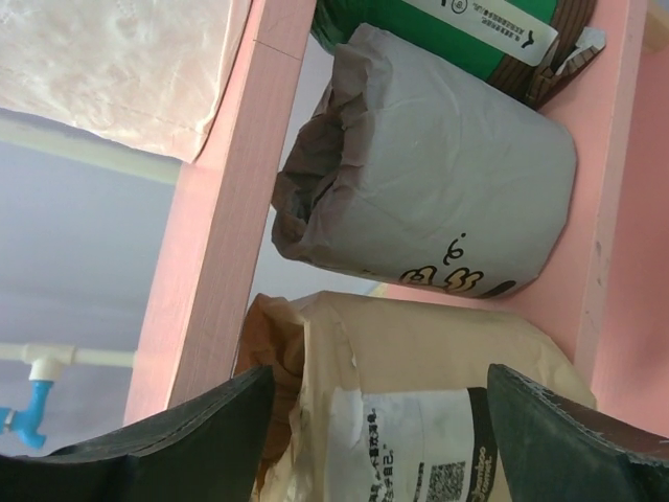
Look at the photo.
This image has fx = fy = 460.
As far as I can tell, the spot at (53, 435) is 75.6 centimeters from the camera.
The estimated depth of the spot at (423, 95) from the camera is 17.5 centimeters.
The spot at (459, 207) appears at a camera distance of 18.8 centimeters.
From the spot at (423, 95) to the spot at (459, 207) it is 4.8 centimeters.
From the viewpoint of this photo, the spot at (635, 272) is 33.9 centimeters away.
Looking through the camera, the spot at (371, 227) is about 18.1 centimeters away.
